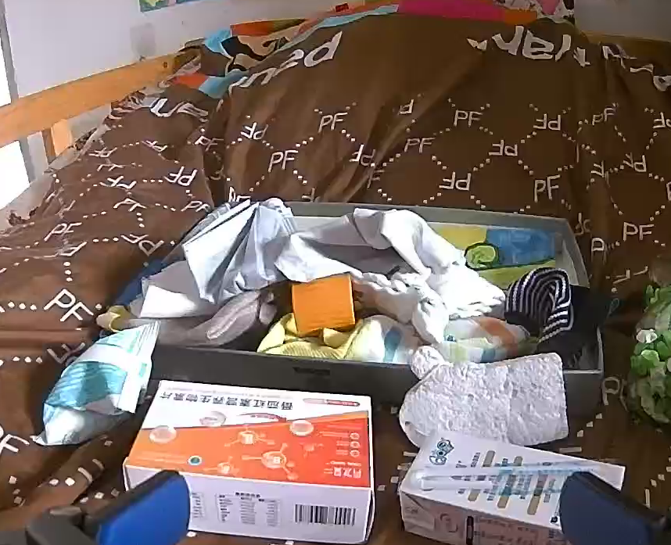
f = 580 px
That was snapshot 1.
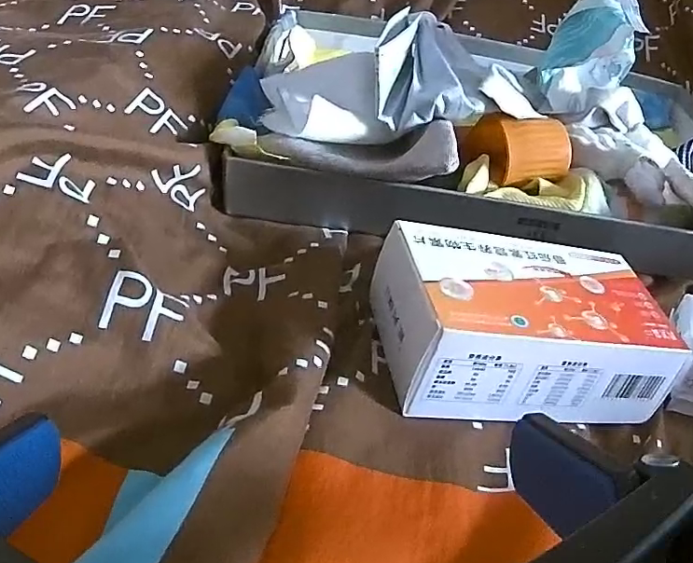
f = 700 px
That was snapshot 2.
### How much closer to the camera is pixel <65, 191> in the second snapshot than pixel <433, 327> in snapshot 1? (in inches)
3.6 in

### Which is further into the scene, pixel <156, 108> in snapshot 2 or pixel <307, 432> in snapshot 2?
Pixel <156, 108> in snapshot 2

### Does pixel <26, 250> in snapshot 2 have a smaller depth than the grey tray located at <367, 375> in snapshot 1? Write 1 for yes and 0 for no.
1

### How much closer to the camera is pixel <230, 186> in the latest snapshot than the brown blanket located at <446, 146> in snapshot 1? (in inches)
11.7 in

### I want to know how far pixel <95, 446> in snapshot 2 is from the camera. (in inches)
8.8 in

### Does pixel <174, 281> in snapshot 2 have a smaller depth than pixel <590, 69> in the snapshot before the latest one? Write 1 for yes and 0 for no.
1

